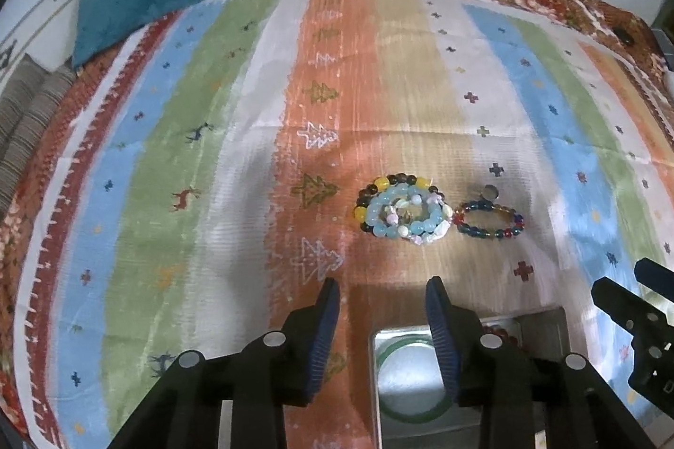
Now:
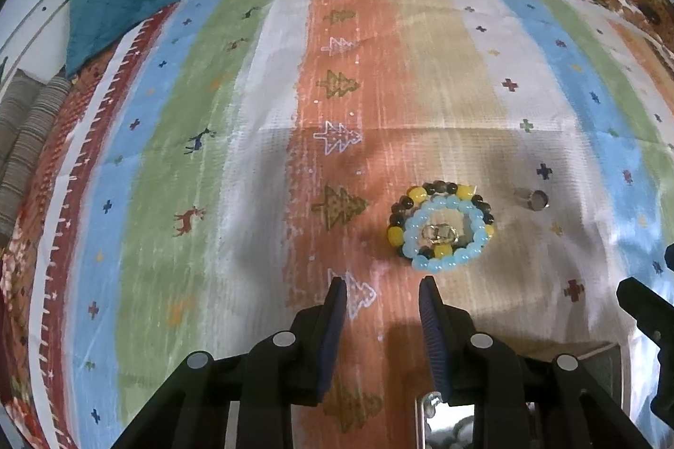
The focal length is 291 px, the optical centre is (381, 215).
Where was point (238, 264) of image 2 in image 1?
[226, 234]
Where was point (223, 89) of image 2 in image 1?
[221, 91]
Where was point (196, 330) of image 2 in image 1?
[183, 290]
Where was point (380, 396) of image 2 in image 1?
[343, 355]
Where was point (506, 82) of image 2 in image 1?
[467, 95]
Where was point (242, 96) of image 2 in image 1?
[238, 98]
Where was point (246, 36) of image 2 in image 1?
[244, 47]
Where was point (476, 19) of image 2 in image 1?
[448, 40]
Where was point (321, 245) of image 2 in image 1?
[297, 220]
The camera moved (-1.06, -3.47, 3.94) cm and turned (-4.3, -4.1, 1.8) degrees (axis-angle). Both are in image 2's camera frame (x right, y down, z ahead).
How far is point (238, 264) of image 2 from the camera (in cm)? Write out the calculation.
In image 1: (226, 234)
Lens distortion: too large to triangulate
Estimated depth ≈ 20.1 cm
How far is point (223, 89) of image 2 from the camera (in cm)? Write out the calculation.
In image 1: (221, 91)
Lens distortion: too large to triangulate
Estimated depth ≈ 26.6 cm
